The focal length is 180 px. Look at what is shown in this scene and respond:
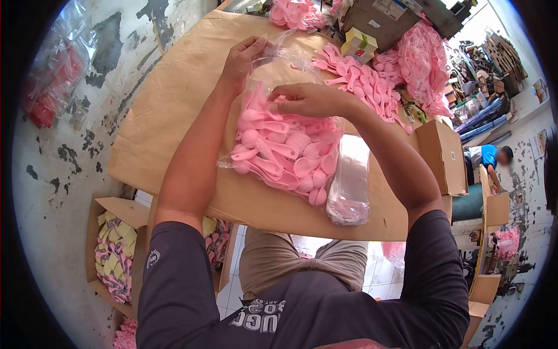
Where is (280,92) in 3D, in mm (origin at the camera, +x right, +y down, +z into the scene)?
(-10, -148, 319)

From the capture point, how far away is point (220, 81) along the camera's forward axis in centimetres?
29.9

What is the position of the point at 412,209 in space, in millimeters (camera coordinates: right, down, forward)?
(260, 81, 293)

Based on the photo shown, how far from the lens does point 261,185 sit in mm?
347

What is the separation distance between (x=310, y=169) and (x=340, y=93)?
5.76 inches

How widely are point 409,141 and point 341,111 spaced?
1.356 feet

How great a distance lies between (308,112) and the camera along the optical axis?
0.281m

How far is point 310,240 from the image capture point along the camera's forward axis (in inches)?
49.65

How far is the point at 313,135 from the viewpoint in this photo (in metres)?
0.356

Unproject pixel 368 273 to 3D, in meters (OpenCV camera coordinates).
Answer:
(0.770, 0.962, 1.324)

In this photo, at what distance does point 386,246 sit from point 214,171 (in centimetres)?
81.3

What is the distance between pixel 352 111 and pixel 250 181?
0.228m

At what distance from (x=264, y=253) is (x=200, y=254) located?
1.148ft

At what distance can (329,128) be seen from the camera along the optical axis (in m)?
0.359

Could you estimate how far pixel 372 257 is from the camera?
1.350m

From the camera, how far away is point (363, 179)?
1.258 feet

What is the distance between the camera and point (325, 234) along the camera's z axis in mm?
361
